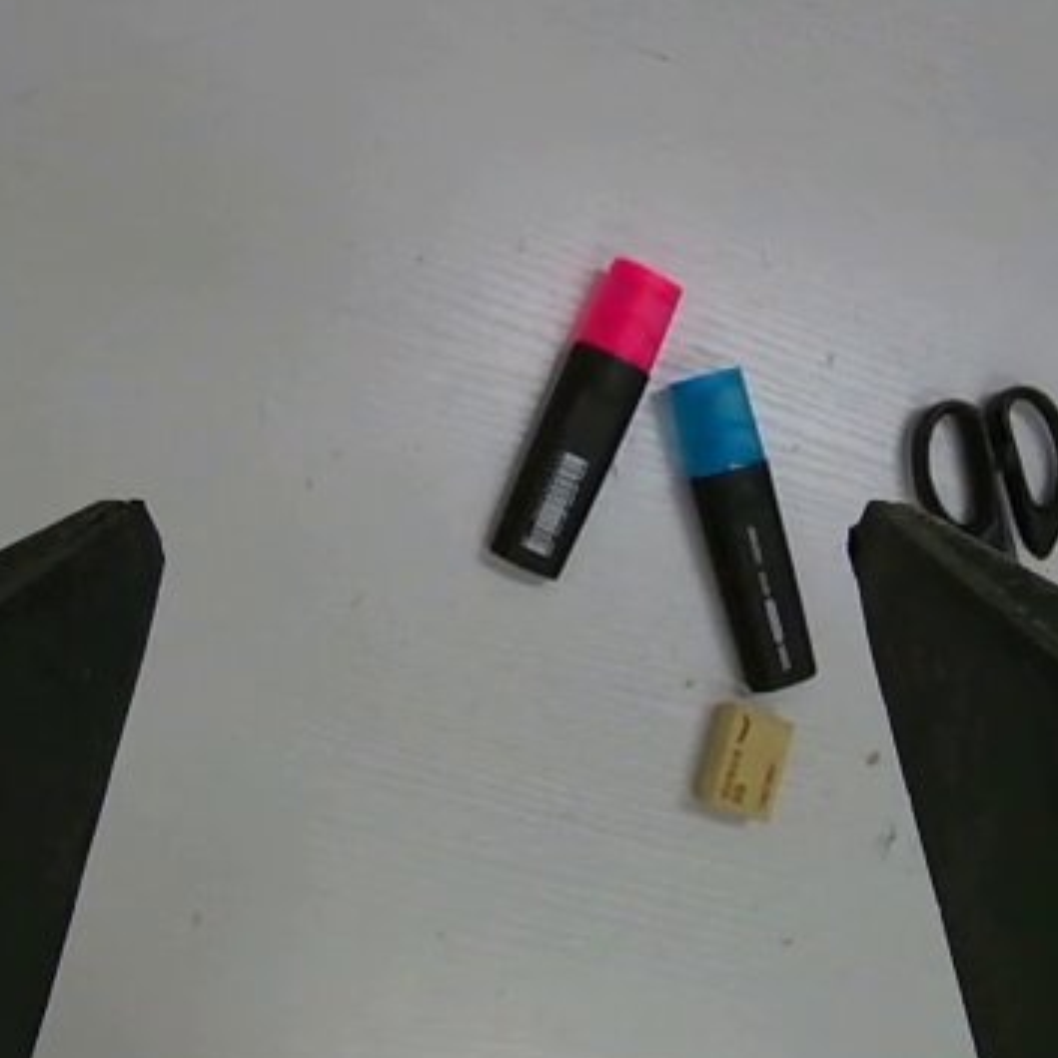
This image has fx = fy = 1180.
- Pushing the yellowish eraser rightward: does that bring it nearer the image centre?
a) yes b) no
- b
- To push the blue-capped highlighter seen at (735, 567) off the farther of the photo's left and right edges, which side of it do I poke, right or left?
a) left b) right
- b
